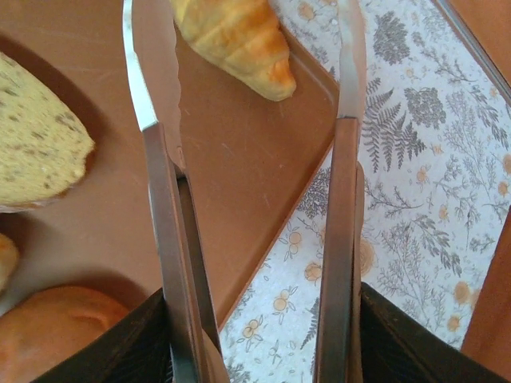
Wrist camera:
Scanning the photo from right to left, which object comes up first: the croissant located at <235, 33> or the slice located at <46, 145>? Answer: The croissant.
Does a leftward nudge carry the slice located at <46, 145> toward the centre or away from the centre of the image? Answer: Away from the centre.
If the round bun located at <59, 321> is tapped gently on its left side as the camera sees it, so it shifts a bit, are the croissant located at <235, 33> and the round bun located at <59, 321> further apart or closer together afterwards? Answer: Closer together.
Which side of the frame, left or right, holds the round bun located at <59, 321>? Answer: Left.
